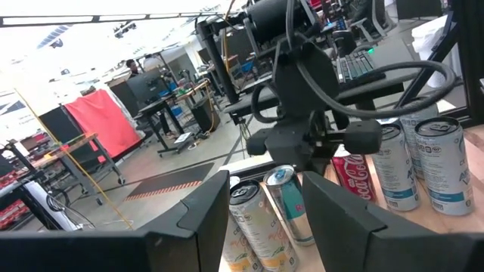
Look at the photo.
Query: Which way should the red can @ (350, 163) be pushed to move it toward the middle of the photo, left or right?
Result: Left.
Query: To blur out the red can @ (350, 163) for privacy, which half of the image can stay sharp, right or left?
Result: Left.
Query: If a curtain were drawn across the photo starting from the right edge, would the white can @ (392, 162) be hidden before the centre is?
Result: Yes.
